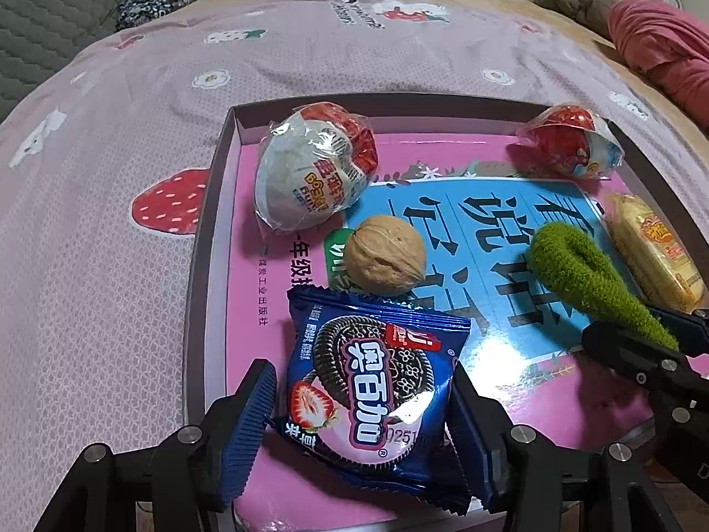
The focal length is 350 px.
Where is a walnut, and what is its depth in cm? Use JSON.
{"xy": [384, 258], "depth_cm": 12.9}
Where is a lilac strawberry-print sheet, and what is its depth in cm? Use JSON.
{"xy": [86, 230], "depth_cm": 15.9}
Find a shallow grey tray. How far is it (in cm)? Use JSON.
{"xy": [200, 252], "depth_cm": 12.6}
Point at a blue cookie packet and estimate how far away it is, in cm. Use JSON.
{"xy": [375, 387], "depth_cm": 9.9}
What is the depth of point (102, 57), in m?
0.335
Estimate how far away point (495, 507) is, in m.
0.061
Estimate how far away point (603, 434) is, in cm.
11.3
